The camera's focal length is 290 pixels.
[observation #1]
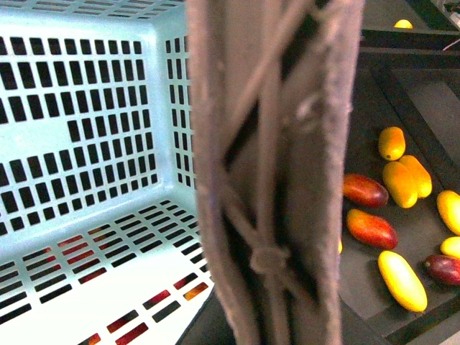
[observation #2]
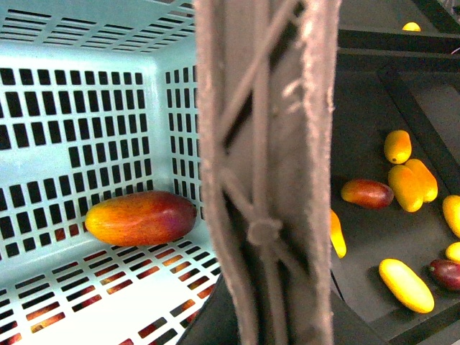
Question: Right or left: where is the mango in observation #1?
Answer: Right

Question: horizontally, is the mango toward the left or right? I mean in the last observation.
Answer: Left

